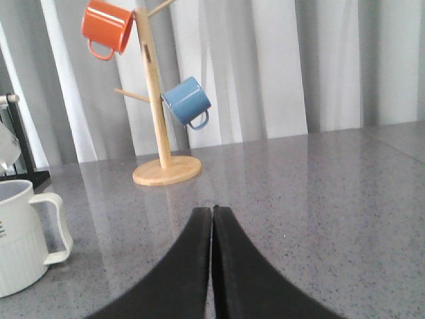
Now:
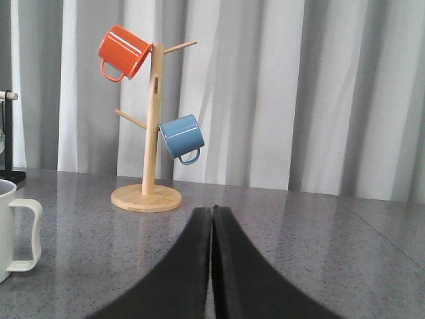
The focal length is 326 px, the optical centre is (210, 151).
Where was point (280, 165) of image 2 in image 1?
[295, 109]
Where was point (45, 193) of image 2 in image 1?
[70, 186]
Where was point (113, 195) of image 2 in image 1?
[134, 174]
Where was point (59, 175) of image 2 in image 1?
[81, 167]
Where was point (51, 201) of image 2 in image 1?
[77, 192]
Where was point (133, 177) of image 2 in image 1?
[151, 154]
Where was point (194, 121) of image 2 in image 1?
[195, 83]
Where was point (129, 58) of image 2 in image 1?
[114, 30]
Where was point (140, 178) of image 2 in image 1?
[157, 153]
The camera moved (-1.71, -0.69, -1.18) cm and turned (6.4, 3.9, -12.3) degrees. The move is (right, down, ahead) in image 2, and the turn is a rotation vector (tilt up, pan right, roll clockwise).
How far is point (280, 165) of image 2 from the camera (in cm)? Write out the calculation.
In image 1: (295, 109)
Lens distortion: small
Without the rotation = (295, 109) rotated by (-6.4, -3.9, 12.3) degrees = (274, 162)
Shift in x = 274 - 280 = -6 px, too small to triangulate
Depth: about 77.9 cm
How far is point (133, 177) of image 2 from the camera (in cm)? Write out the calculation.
In image 1: (151, 154)
Lens distortion: small
Without the rotation = (151, 154) rotated by (-6.4, -3.9, 12.3) degrees = (124, 175)
Shift in x = 124 - 133 = -9 px, too small to triangulate
Depth: about 77.3 cm
